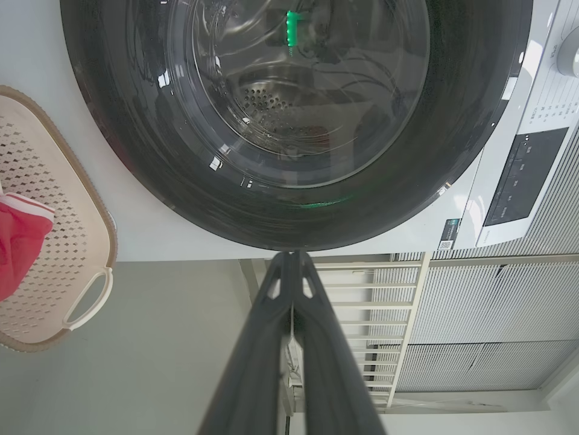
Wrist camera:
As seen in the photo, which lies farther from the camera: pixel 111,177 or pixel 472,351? pixel 472,351
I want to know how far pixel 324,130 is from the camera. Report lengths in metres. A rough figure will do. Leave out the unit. 0.4
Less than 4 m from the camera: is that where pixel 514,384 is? yes
